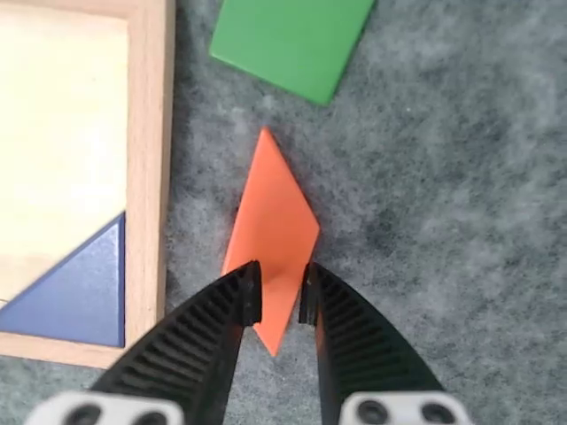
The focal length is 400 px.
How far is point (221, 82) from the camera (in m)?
0.120
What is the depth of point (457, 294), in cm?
14.0
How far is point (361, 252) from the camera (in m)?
0.136
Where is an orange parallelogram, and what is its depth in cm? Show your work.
Location: (274, 207)
Edge pixels: (232, 231), (311, 253)
Size in pixels = sqrt((311 - 232)^2 + (253 - 231)^2) = 82 px
Physical size: about 2.6 cm
Depth = focal length * physical size / size in pixels = 400 * 2.6 / 82 = 12.7 cm
